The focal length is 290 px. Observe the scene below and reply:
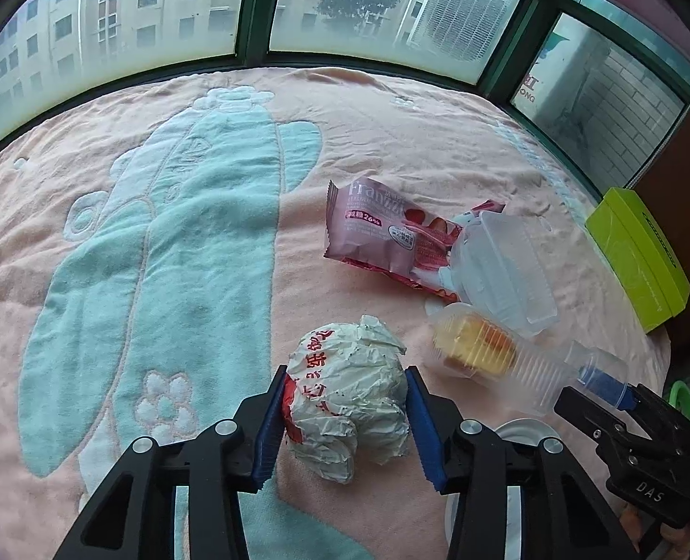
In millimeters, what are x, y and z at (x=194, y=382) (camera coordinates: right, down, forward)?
(-75, 50, 123)

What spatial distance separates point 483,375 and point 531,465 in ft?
0.244

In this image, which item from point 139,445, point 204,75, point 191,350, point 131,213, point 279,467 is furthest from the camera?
point 204,75

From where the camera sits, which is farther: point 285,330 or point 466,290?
point 466,290

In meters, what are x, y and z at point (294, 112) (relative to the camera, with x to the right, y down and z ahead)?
(-0.056, -0.191, 0.289)

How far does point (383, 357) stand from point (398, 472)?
2.72 inches

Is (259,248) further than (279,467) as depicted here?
Yes

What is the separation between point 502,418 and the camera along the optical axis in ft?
0.477

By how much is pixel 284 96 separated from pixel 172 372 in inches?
13.31

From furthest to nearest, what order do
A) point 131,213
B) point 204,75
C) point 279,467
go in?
point 204,75 > point 131,213 > point 279,467

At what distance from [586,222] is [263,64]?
0.585 meters

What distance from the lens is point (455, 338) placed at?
13.5cm

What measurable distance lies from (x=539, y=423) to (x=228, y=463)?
170mm

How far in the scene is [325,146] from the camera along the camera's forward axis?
0.258 metres

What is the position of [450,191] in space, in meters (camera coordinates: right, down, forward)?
(0.102, -0.088, 0.262)

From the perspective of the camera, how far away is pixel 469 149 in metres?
0.340

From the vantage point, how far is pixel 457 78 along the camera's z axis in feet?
1.910

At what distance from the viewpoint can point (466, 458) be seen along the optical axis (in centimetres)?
6.4

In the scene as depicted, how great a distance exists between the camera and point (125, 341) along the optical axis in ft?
0.405

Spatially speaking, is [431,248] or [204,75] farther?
[204,75]

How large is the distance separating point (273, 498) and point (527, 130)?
851mm

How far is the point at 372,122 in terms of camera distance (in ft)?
1.022

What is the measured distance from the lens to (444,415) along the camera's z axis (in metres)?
0.083
